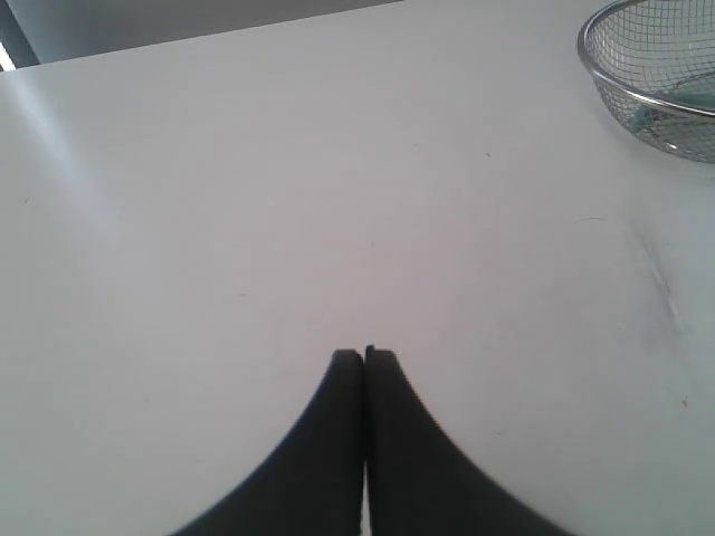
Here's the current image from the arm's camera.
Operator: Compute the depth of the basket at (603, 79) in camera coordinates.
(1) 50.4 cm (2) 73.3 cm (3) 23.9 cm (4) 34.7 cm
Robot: (4) 34.7 cm
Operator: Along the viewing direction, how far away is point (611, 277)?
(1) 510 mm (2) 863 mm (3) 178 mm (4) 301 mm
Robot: (4) 301 mm
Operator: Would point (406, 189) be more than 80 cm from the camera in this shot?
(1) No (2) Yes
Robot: (1) No
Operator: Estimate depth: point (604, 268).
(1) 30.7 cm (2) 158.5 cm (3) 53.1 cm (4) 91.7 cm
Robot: (1) 30.7 cm
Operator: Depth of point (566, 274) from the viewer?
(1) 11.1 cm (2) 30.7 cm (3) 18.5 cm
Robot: (2) 30.7 cm
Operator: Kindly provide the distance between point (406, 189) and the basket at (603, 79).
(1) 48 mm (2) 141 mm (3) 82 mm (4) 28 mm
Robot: (2) 141 mm
